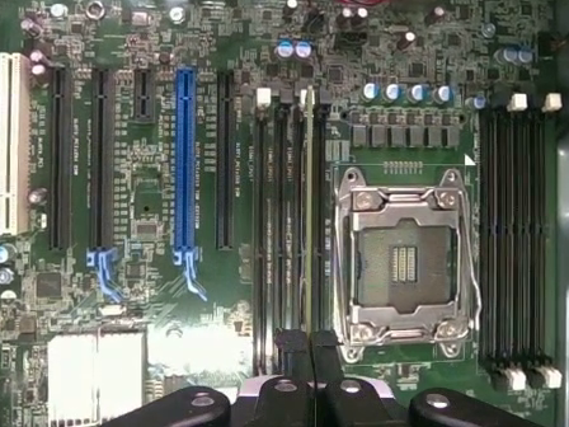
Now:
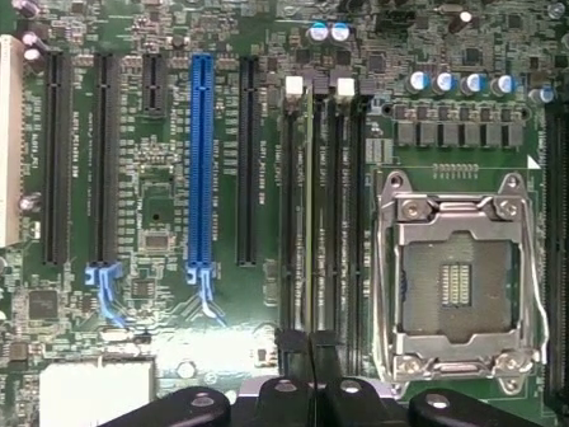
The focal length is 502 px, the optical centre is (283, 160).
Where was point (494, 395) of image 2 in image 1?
[437, 358]
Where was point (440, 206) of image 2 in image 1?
[389, 197]
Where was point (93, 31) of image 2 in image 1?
[90, 48]
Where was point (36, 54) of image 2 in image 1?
[41, 69]
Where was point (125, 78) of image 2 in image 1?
[118, 89]
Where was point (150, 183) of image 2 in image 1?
[141, 179]
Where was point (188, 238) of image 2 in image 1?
[174, 226]
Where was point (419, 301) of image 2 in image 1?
[372, 278]
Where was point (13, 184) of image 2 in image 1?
[22, 181]
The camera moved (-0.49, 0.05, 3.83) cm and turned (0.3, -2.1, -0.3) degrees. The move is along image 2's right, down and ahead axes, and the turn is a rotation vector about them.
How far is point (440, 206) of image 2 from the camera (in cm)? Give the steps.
Match in image 1: (389, 197)
Lens distortion: small
Corrected for the turn = (389, 197) rotated by (-0.3, 2.1, 0.3) degrees = (408, 201)
Shift in x = 408 - 440 = -32 px
Pixels from centre = 408 - 283 = 125 px
Depth = (focal length × move right - pixels from centre × move ahead) / shift = (502 × (-0.49) - 125 × 3.83) / (-32) = (-245.98 - 478.75) / (-32) = -724.73 / (-32) = 22.6 cm
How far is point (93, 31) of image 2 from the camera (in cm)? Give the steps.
Match in image 1: (90, 48)
Lens distortion: small
Corrected for the turn = (90, 48) rotated by (-0.3, 2.1, 0.3) degrees = (112, 51)
Shift in y = 51 - 31 = 20 px
Pixels from centre = 51 - 160 = -109 px
Depth = (focal length × move down - pixels from centre × move ahead) / shift = (502 × 0.05 - (-109) × 3.83) / 20 = (25.1 - (-417.47)) / 20 = 442.57 / 20 = 22.1 cm
